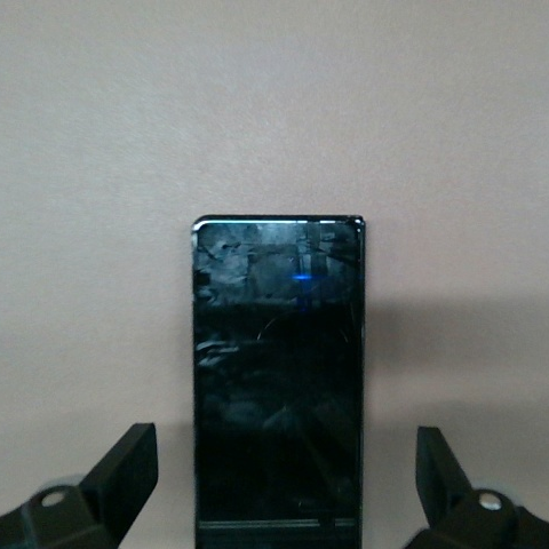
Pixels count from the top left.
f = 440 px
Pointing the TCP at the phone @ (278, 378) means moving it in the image up.
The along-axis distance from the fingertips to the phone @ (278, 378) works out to 0.8 inches.
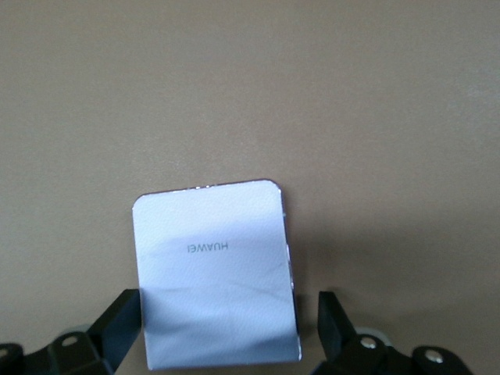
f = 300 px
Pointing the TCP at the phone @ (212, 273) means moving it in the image up.
